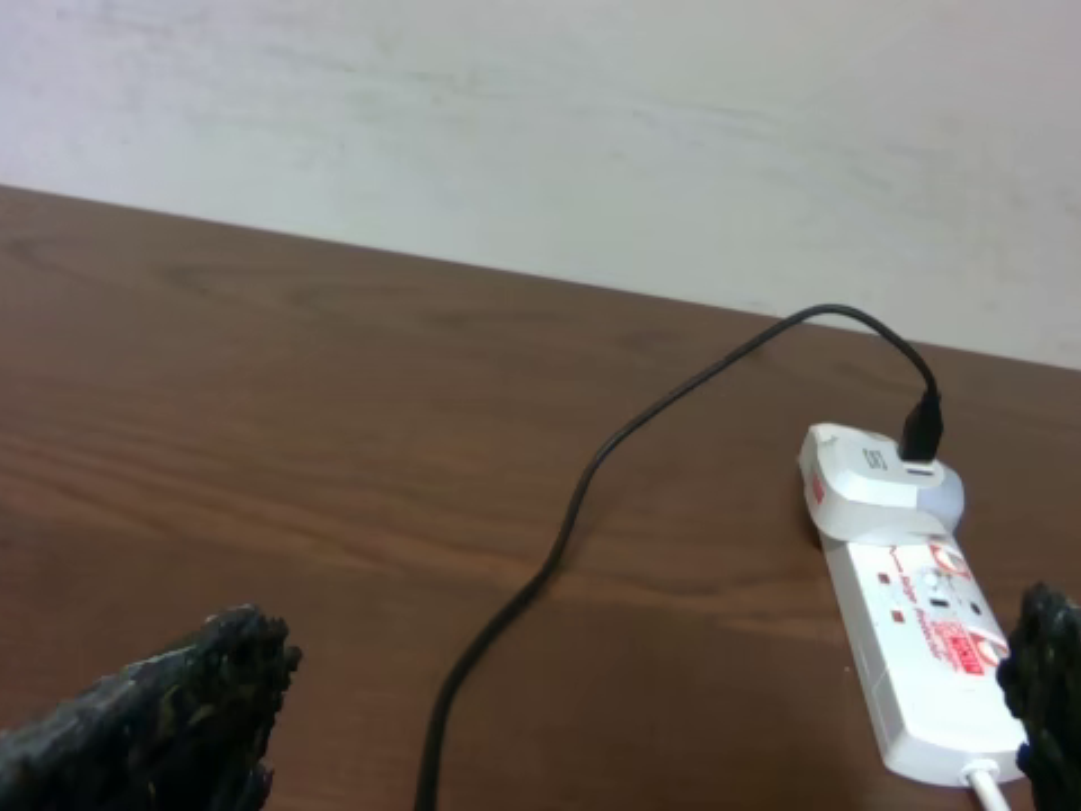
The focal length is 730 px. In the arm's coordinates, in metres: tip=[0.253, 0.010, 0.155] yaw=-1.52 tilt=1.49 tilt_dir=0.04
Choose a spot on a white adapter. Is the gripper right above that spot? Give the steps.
White adapter: at (886, 503)
Spot straight below the gripper: below the picture
Gap right in the picture ≈ 0.136 m
Gap up in the picture ≈ 0.205 m
Picture right, in the arm's axes = (cos(yaw), sin(yaw)) = (cos(-1.52), sin(-1.52)) = (0.051, -0.999)
Picture up, in the arm's axes = (-sin(yaw), cos(yaw)) = (0.999, 0.051)
Move = gap right × picture right + gap up × picture up = 0.136 × (0.051, -0.999) + 0.205 × (0.999, 0.051) = (0.212, -0.125) m
Target = tip + move = (0.253, 0.010) + (0.212, -0.125) = (0.465, -0.115) m
Distance to move = √(0.212² + (-0.125)²) = 0.246 m
Lined up (within 0.02 m)? 0.246 ≥ 0.02, so no
